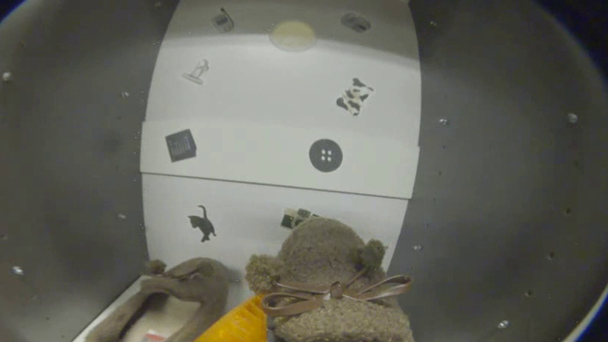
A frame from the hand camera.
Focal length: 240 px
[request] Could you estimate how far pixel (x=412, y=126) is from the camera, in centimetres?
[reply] 25.5 cm
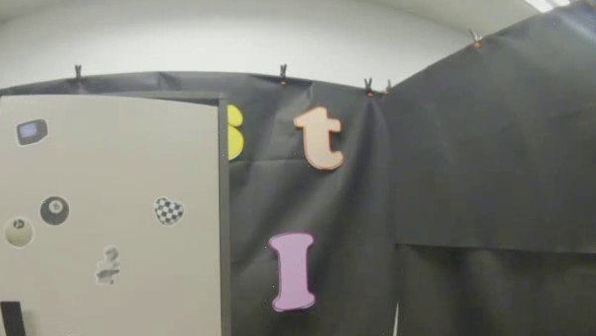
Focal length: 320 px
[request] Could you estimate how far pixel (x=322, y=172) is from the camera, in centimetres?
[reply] 123.8 cm
